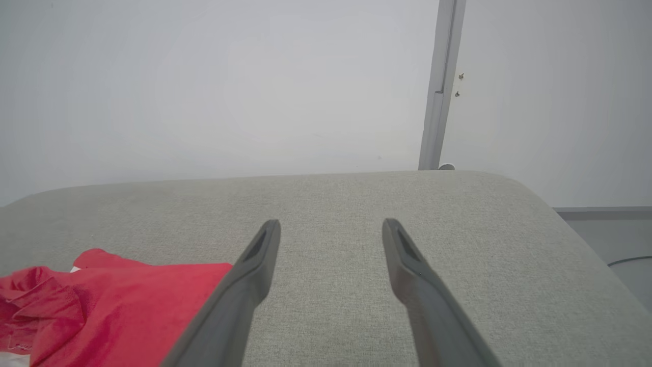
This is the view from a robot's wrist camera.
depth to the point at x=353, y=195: 0.398 meters
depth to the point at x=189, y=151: 0.651 meters
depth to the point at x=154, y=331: 0.203 meters
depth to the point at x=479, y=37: 0.553 meters
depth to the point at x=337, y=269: 0.278 meters
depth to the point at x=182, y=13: 0.494 meters
